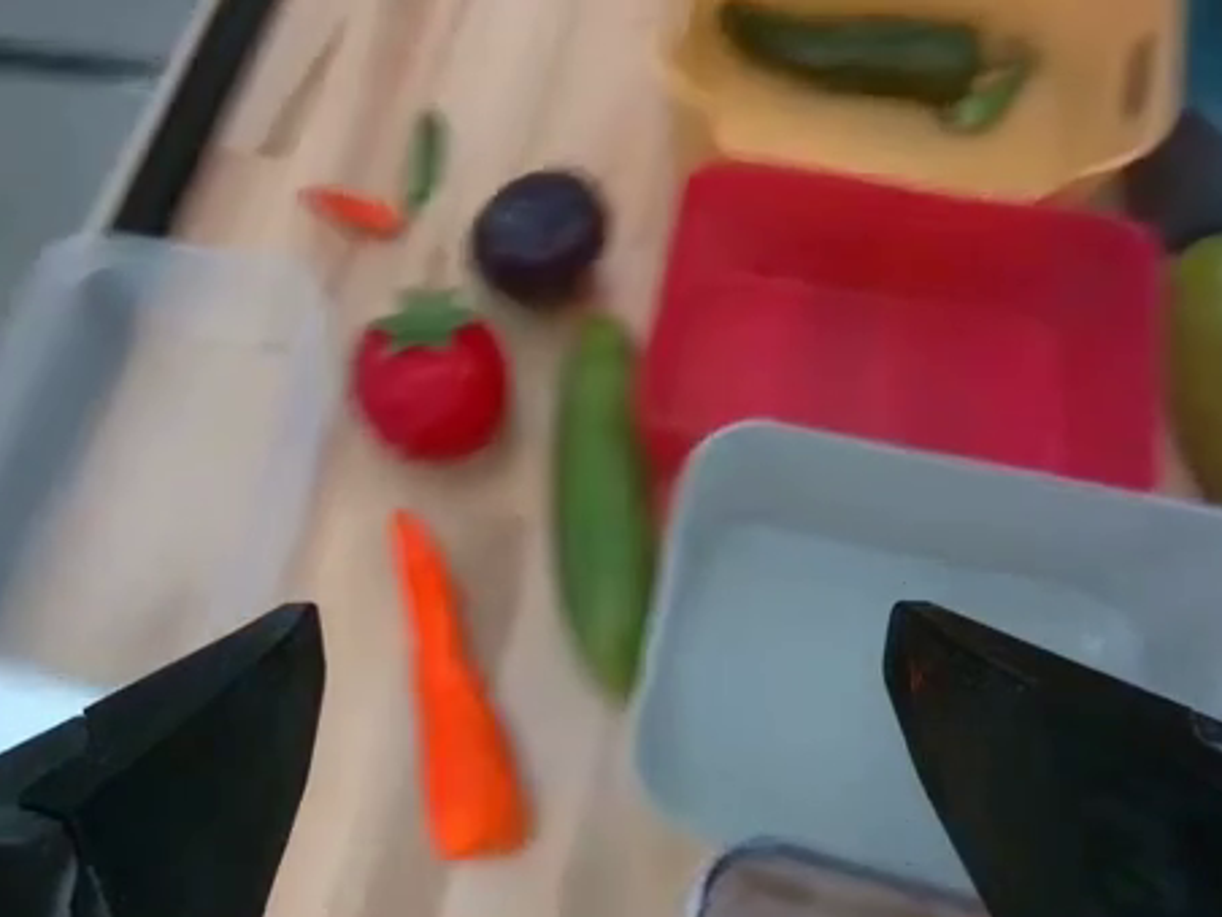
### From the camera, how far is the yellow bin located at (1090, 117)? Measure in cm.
40.8 centimeters

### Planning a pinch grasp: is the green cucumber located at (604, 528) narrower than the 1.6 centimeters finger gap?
no

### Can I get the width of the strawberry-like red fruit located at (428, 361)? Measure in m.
0.060 meters

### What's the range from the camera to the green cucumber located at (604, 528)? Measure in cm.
33.6 centimeters

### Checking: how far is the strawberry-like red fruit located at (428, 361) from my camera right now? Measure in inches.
13.5 inches

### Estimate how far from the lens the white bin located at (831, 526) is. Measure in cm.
35.3 centimeters

